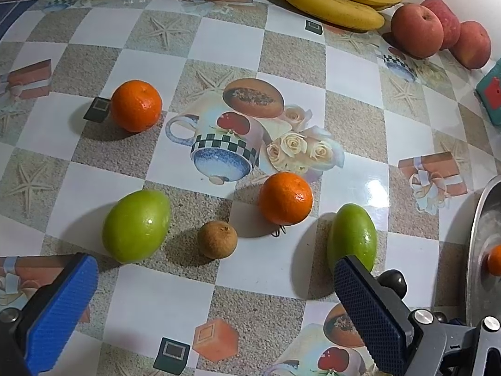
> How wide is the small brown fruit at pixel <217, 237> from the gripper's point of view? Tell me briefly.
I'd estimate 1.0 inches.
> Depth estimate for the green fruit at pixel <135, 229>, please. Tell me briefly.
That's 6.2 inches.
